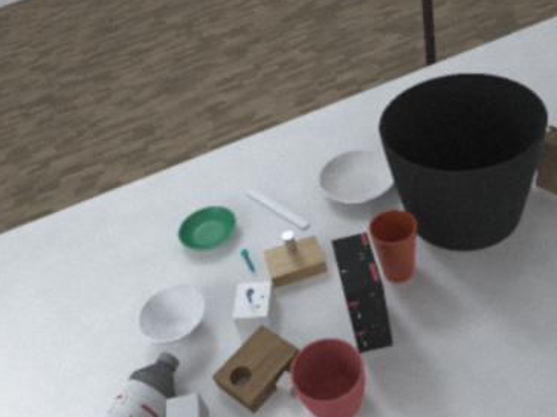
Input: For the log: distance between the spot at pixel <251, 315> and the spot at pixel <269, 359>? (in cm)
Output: 7.7
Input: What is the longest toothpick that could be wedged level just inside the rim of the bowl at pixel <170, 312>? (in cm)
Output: 9.8
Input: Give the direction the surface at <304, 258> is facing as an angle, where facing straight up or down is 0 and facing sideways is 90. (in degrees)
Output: 2
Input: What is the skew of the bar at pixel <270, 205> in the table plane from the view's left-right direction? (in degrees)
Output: 48
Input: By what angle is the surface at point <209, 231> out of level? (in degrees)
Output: 0
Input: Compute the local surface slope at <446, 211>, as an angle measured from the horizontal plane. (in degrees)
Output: 81
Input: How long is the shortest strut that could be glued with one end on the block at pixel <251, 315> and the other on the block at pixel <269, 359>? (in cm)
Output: 0.8
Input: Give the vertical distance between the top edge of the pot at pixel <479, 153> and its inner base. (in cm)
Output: 17.4
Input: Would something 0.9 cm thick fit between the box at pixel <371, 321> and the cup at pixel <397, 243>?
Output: yes
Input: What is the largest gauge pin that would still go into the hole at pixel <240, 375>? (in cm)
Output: 2.9
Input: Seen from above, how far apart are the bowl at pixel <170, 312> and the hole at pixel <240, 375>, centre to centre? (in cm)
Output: 15.2
